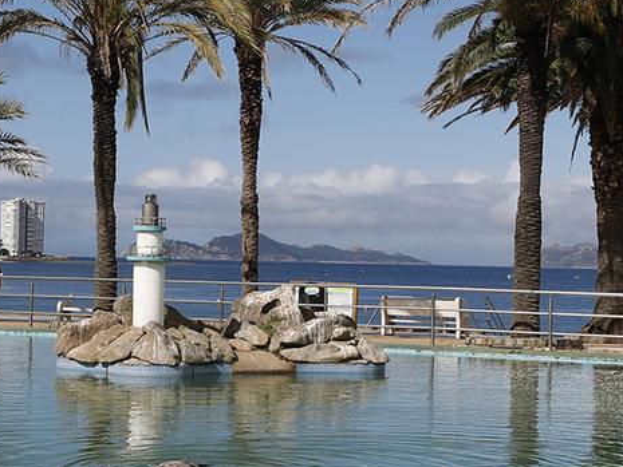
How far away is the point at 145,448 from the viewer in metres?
13.0

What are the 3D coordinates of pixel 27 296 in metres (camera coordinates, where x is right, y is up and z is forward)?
(-6.18, -1.37, 29.68)

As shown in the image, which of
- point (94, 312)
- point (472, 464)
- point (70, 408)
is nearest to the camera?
point (472, 464)

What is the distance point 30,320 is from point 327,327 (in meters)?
10.00

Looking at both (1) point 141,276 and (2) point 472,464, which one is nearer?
(2) point 472,464

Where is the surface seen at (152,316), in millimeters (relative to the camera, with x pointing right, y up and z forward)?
(-2466, -1283, 21210)

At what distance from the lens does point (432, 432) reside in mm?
14757

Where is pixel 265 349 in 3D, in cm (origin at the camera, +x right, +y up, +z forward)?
(-74, -188, 2224)

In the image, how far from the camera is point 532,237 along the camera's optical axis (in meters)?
28.6

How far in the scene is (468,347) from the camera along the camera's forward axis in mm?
26986

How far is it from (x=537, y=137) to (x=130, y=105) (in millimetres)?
8497

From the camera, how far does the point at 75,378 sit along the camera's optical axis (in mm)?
19903

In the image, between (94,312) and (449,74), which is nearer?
(94,312)

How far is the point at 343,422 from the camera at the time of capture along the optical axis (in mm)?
15452

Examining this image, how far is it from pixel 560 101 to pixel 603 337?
6.53 metres

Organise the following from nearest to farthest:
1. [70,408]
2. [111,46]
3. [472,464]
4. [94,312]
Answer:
1. [472,464]
2. [70,408]
3. [94,312]
4. [111,46]

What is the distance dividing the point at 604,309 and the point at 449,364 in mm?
7269

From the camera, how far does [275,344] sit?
22277mm

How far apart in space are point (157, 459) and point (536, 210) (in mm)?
17537

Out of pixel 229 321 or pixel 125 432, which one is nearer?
pixel 125 432

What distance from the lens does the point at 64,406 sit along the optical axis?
16.4 metres

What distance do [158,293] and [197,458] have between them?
29.5 ft

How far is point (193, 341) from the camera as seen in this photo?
2062cm
